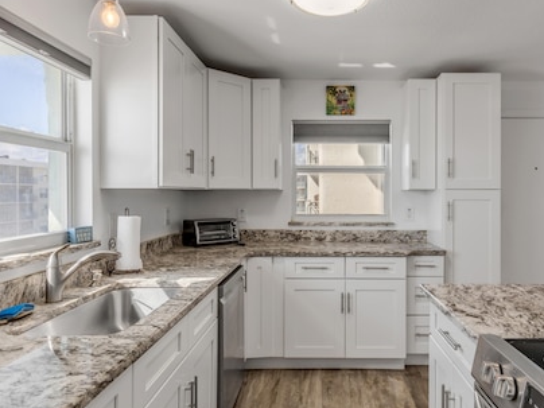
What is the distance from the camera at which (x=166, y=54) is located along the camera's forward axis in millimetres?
2234

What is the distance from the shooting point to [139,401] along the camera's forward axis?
1.23 meters

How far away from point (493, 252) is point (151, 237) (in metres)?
2.58

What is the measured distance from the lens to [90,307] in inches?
70.4

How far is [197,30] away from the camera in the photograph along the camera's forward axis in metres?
2.50

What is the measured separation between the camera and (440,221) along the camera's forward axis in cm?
295

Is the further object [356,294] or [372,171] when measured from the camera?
[372,171]

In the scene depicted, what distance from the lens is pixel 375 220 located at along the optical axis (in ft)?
11.5

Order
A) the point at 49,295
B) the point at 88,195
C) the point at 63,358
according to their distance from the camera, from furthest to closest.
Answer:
the point at 88,195 > the point at 49,295 > the point at 63,358

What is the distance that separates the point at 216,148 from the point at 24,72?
1.43 m

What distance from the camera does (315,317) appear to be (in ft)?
9.67

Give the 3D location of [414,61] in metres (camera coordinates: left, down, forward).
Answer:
(-1.12, -1.12, 2.87)

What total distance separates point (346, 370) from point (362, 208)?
4.65 ft

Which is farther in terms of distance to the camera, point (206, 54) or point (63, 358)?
point (206, 54)

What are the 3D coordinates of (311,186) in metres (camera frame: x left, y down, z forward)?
(-0.39, -0.17, 3.63)

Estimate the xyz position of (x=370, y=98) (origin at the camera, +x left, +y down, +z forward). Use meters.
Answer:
(-0.92, -0.96, 3.43)

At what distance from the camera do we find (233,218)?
3604mm

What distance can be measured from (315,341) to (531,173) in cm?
245

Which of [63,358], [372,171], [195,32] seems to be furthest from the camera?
[372,171]

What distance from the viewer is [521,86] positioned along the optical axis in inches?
128

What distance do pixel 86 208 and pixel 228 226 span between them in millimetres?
1419

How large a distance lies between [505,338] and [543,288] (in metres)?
0.73

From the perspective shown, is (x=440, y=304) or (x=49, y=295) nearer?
(x=440, y=304)
